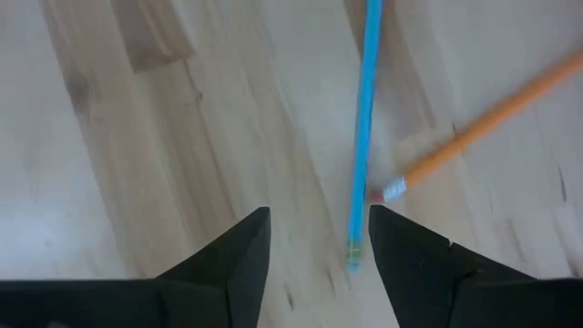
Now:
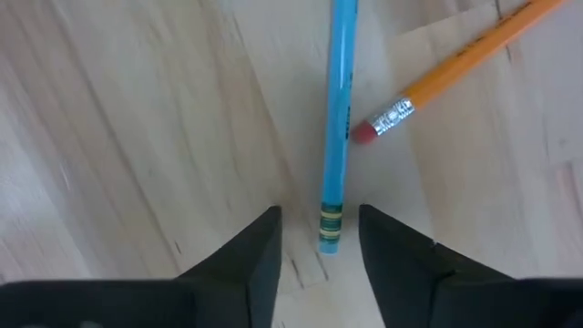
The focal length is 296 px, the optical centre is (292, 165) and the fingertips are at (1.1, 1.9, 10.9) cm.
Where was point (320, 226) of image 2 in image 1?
[347, 256]
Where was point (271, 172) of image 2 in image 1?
[320, 222]
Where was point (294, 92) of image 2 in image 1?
[334, 172]
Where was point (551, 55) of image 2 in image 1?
[487, 156]
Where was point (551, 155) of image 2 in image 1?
[496, 215]
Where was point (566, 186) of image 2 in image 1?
[508, 235]
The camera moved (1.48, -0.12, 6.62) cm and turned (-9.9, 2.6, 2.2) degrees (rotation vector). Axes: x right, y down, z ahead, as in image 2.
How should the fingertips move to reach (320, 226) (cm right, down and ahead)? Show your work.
In image 1: (347, 256)
Lens distortion: small
With the camera's turn undone = (347, 256) rotated by (9.9, -2.6, -2.2) degrees = (334, 200)
Disparity in y = 200 − 226 = -26 px
Pixels from centre = 200 − 165 = 35 px
Depth = (focal length × move down − pixels from centre × move ahead) / disparity = (296 × (-0.12) − 35 × 6.62) / (-26) = (-35.52 − 231.7) / (-26) = -267.22 / (-26) = 10.3 cm
Right of the camera = (x − centre x) × depth / focal length = (320 − 292) × 10.3 / 296 = 1.0 cm
Down from the camera = (y − centre y) × depth / focal length = (226 − 165) × 10.3 / 296 = 2.1 cm
Offset = (right, down, depth) − fingertips = (1.0, 2.1, 10.3) − (1.1, 1.9, 10.9) = (-0.1, 0.2, -0.6) cm
Would the fingertips close on that exact spot? yes
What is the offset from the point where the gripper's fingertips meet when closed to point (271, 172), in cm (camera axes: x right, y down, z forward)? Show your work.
In image 1: (320, 222)
Lens distortion: small
With the camera's turn undone = (320, 222) rotated by (9.9, -2.6, -2.2) degrees = (307, 169)
Disparity in x = 307 − 271 = 36 px
Pixels from centre = 307 − 292 = 15 px
Depth = (focal length × move right − pixels from centre × move ahead) / disparity = (296 × 1.48 − 15 × 6.62) / 36 = (438.08 − 99.3) / 36 = 338.78 / 36 = 9.4 cm
Right of the camera = (x − centre x) × depth / focal length = (271 − 292) × 9.4 / 296 = -0.7 cm
Down from the camera = (y − centre y) × depth / focal length = (172 − 165) × 9.4 / 296 = 0.2 cm
Offset = (right, down, depth) − fingertips = (-0.7, 0.2, 9.4) − (1.1, 1.9, 10.9) = (-1.8, -1.7, -1.5) cm
Would the fingertips close on that exact spot? no
